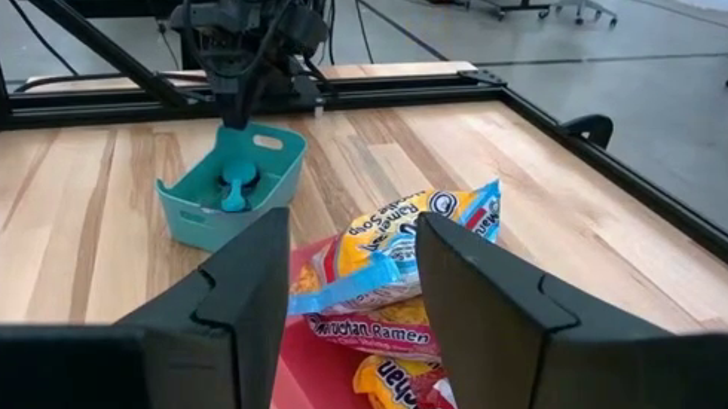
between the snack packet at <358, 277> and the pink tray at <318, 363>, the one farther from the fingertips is the pink tray.
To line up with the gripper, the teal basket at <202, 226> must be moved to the right in this image.
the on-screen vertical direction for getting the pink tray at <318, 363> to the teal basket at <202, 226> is up
